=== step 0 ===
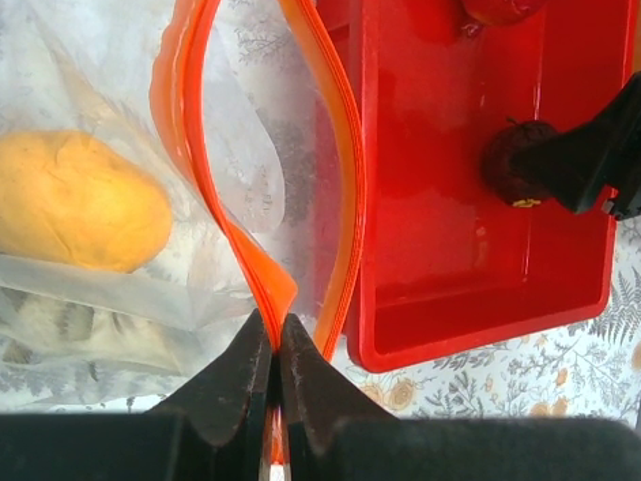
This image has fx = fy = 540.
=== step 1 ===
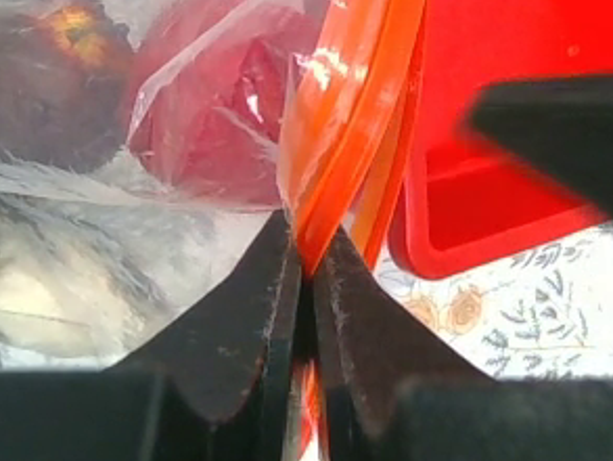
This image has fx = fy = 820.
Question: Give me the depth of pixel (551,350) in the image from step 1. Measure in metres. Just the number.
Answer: 0.540

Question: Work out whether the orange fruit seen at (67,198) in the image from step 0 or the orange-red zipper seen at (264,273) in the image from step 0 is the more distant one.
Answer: orange fruit

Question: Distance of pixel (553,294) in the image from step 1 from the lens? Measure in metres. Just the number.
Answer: 0.530

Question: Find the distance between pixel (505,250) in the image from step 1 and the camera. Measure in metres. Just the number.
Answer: 0.374

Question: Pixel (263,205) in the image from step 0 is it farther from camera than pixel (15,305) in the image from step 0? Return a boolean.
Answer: True

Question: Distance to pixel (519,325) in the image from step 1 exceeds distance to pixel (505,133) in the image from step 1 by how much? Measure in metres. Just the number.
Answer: 0.368

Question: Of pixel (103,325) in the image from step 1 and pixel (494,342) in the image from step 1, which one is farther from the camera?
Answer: pixel (494,342) in the image from step 1

